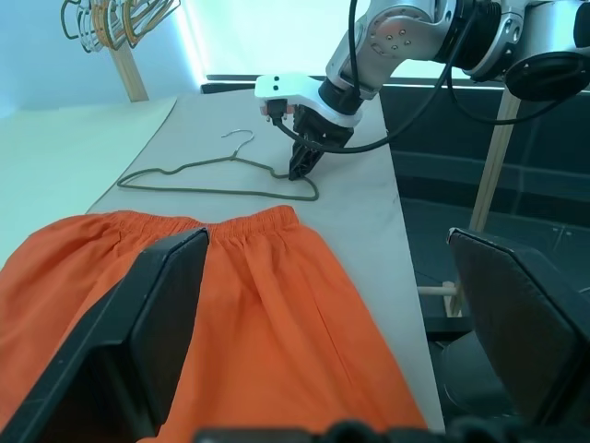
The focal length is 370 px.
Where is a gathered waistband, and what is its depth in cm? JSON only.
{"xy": [269, 221], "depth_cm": 37.7}
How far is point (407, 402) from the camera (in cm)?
23.0
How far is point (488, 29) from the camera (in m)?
0.314
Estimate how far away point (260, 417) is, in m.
0.241
